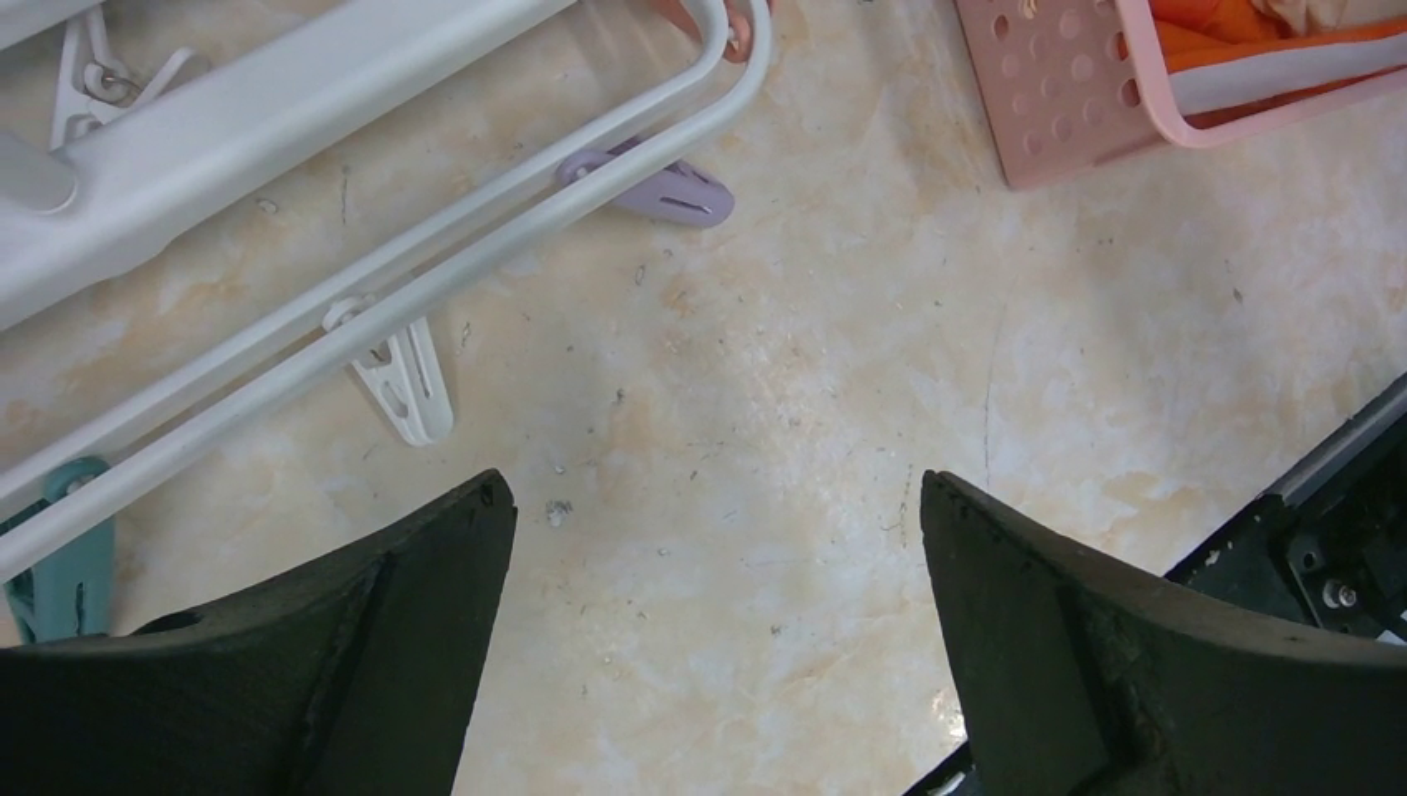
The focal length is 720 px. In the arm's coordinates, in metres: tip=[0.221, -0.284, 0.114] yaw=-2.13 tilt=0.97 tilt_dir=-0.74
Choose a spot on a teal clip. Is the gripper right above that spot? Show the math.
Teal clip: at (60, 589)
Spot straight below the gripper: (640, 475)
Gap right in the image ≈ -0.149 m
Gap up in the image ≈ -0.026 m
Image right, in the arm's axes = (cos(yaw), sin(yaw)) = (cos(-2.13), sin(-2.13)) = (-0.531, -0.848)
Image up, in the arm's axes = (-sin(yaw), cos(yaw)) = (0.848, -0.531)
Move = gap right · image right + gap up · image up = -0.149 · (-0.531, -0.848) + (-0.026) · (0.848, -0.531) = (0.057, 0.140) m
New position = tip + move = (0.221, -0.284) + (0.057, 0.140) = (0.278, -0.144) m
Length of the move = √(0.057² + 0.140²) = 0.151 m
Lined up (within 0.02 m)? 0.151 ≥ 0.02, so no
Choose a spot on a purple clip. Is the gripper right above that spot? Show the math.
Purple clip: at (681, 198)
Spot straight below the gripper: (640, 475)
Gap right in the image ≈ 0.008 m
Gap up in the image ≈ 0.090 m
Image right, in the arm's axes = (cos(yaw), sin(yaw)) = (cos(-2.13), sin(-2.13)) = (-0.531, -0.848)
Image up, in the arm's axes = (-sin(yaw), cos(yaw)) = (0.848, -0.531)
Move = gap right · image right + gap up · image up = 0.008 · (-0.531, -0.848) + 0.090 · (0.848, -0.531) = (0.072, -0.055) m
New position = tip + move = (0.221, -0.284) + (0.072, -0.055) = (0.293, -0.339) m
Length of the move = √(0.072² + (-0.055)²) = 0.091 m
Lined up (within 0.02 m)? 0.091 ≥ 0.02, so no
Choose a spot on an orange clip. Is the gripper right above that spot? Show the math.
Orange clip: at (740, 42)
Spot straight below the gripper: (640, 475)
Gap right in the image ≈ 0.017 m
Gap up in the image ≈ 0.123 m
Image right, in the arm's axes = (cos(yaw), sin(yaw)) = (cos(-2.13), sin(-2.13)) = (-0.531, -0.848)
Image up, in the arm's axes = (-sin(yaw), cos(yaw)) = (0.848, -0.531)
Move = gap right · image right + gap up · image up = 0.017 · (-0.531, -0.848) + 0.123 · (0.848, -0.531) = (0.095, -0.080) m
New position = tip + move = (0.221, -0.284) + (0.095, -0.080) = (0.316, -0.364) m
Length of the move = √(0.095² + (-0.080)²) = 0.124 m
Lined up (within 0.02 m)? 0.124 ≥ 0.02, so no
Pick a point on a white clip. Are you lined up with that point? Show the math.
White clip: at (397, 368)
Spot straight below the gripper: (640, 475)
Gap right in the image ≈ -0.076 m
Gap up in the image ≈ 0.034 m
Image right, in the arm's axes = (cos(yaw), sin(yaw)) = (cos(-2.13), sin(-2.13)) = (-0.531, -0.848)
Image up, in the arm's axes = (-sin(yaw), cos(yaw)) = (0.848, -0.531)
Move = gap right · image right + gap up · image up = -0.076 · (-0.531, -0.848) + 0.034 · (0.848, -0.531) = (0.069, 0.046) m
New position = tip + move = (0.221, -0.284) + (0.069, 0.046) = (0.290, -0.238) m
Length of the move = √(0.069² + 0.046²) = 0.083 m
Lined up (within 0.02 m)? 0.083 ≥ 0.02, so no
